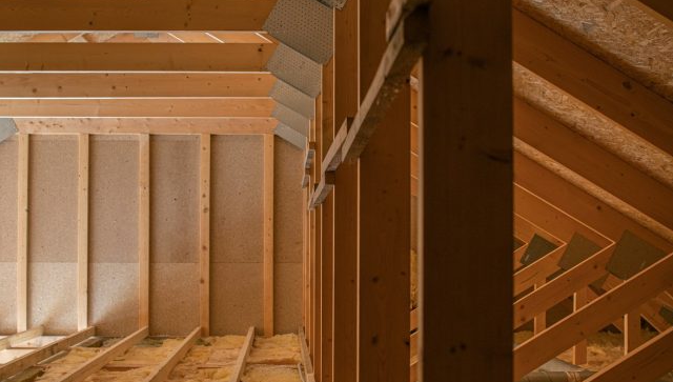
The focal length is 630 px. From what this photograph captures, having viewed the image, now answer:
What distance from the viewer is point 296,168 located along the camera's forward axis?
7034 millimetres

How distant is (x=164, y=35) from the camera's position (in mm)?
6623

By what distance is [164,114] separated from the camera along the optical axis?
617cm

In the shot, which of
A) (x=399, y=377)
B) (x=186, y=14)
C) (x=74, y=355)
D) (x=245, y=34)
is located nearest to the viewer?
(x=399, y=377)

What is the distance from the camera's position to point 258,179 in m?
7.01

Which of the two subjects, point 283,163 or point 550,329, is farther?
point 283,163

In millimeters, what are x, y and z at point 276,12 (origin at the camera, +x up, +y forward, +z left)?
(899, 3249, 311)

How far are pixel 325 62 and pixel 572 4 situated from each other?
115 centimetres

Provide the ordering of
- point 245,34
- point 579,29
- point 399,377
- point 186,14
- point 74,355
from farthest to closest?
point 245,34
point 74,355
point 186,14
point 579,29
point 399,377

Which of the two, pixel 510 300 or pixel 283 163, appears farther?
pixel 283 163

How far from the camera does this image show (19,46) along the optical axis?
4318 mm

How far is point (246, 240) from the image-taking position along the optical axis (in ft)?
22.7

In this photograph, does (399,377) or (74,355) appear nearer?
(399,377)

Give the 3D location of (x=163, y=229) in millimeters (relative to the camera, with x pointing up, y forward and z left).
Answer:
(-434, 6874, 1919)

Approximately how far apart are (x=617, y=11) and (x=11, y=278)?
21.5 ft

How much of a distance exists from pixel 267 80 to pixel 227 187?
197cm

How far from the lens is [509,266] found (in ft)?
2.99

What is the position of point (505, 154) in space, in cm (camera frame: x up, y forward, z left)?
(5, 91, -24)

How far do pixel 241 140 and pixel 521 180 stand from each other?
12.2 feet

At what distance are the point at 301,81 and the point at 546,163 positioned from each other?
1646 millimetres

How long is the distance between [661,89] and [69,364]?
442 cm

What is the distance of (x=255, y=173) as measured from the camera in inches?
276

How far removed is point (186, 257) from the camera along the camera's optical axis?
22.6ft
